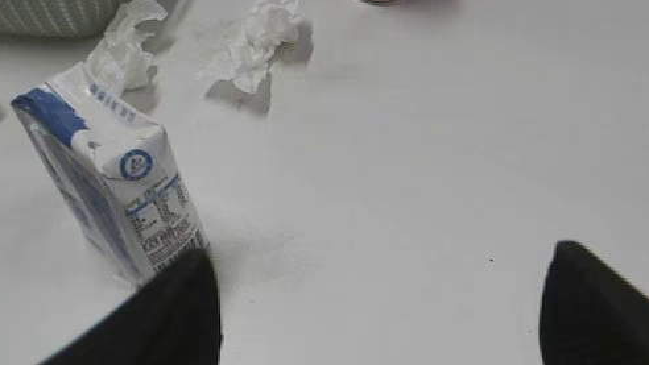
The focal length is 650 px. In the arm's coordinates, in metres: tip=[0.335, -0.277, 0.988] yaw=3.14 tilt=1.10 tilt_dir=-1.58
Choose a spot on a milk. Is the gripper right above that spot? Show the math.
Milk: pixel (114, 181)
Going straight down, the gripper lands: below the image
Gap right in the image ≈ -0.099 m
Gap up in the image ≈ 0.096 m
Image right, in the arm's axes = (cos(yaw), sin(yaw)) = (cos(3.14), sin(3.14)) = (-1.000, 0.002)
Image up, in the arm's axes = (-sin(yaw), cos(yaw)) = (-0.002, -1.000)
Move = gap right × image right + gap up × image up = -0.099 × (-1.000, 0.002) + 0.096 × (-0.002, -1.000) = (0.099, -0.096) m
New position = tip + move = (0.335, -0.277) + (0.099, -0.096) = (0.434, -0.373) m
Length of the move = √(0.099² + (-0.096)²) = 0.138 m
Lined up (within 0.02 m)? 0.138 ≥ 0.02, so no
